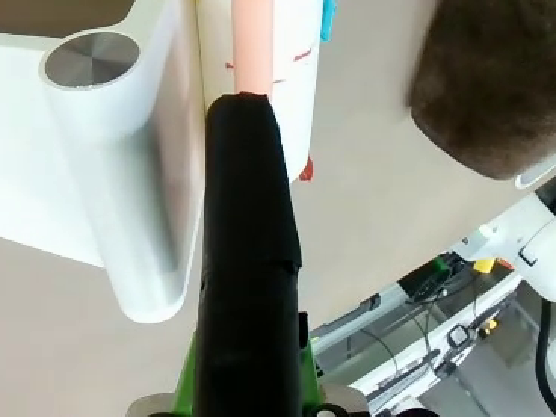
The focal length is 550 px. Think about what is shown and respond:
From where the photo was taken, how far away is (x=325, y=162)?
0.350 meters

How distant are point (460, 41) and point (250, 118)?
214mm

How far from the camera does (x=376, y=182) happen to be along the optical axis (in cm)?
40.7

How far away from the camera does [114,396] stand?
1.374 ft

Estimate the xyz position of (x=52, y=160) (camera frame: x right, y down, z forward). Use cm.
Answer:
(-6.9, -1.5, 15.9)

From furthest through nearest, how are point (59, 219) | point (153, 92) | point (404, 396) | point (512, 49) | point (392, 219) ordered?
point (404, 396) → point (392, 219) → point (512, 49) → point (59, 219) → point (153, 92)

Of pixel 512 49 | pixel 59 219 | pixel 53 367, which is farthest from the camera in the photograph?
pixel 53 367

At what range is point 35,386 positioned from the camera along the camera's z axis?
34.6 cm

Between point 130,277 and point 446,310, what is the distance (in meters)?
1.066

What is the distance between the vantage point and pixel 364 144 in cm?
36.2

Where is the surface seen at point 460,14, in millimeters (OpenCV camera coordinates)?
(107, -109, 291)

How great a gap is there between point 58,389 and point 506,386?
3.029 meters

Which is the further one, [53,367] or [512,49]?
[53,367]

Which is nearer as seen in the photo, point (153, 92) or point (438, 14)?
point (153, 92)

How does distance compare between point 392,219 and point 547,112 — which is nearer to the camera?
point 547,112

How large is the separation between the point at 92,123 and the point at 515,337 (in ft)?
11.068

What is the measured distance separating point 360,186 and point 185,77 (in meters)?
0.257

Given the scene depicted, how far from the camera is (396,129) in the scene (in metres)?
0.372

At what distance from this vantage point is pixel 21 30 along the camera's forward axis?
0.178 meters

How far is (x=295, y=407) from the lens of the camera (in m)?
0.093

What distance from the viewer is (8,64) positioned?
0.132 metres

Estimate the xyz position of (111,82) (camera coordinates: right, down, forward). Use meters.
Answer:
(-0.036, -0.027, 0.113)

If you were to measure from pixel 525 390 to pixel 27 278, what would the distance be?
3.164m
